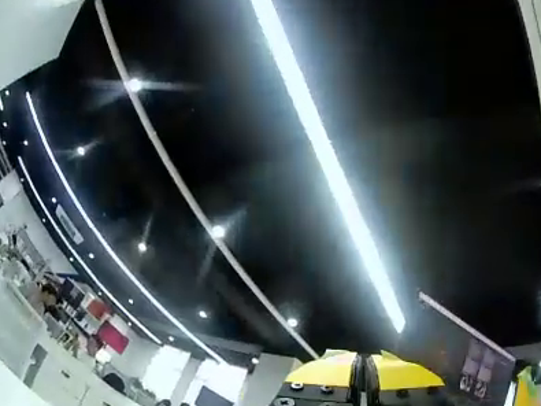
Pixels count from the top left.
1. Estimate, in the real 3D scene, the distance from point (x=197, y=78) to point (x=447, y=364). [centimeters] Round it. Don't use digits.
Two hundred forty-five centimetres.
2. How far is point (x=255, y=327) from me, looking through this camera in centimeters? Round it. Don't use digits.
Four hundred ten centimetres.
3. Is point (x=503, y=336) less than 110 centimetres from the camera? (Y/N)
N.
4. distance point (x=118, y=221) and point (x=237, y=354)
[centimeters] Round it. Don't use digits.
Three hundred eighteen centimetres.
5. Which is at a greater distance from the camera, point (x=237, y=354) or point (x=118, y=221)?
Point (x=237, y=354).
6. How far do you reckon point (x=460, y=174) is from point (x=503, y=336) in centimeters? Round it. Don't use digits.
Two hundred twenty-two centimetres.
